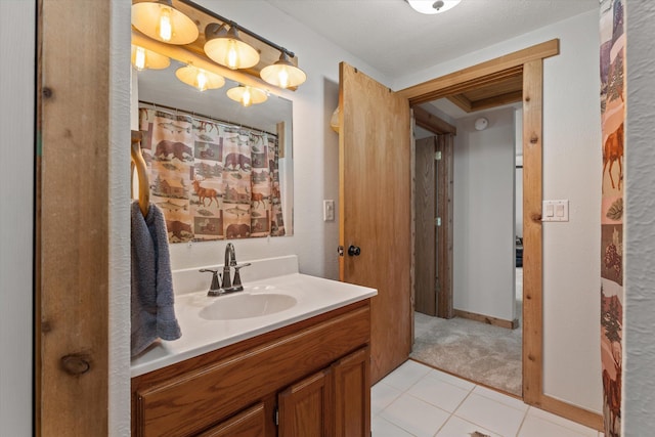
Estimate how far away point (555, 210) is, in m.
1.675
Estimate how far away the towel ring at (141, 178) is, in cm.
68.7
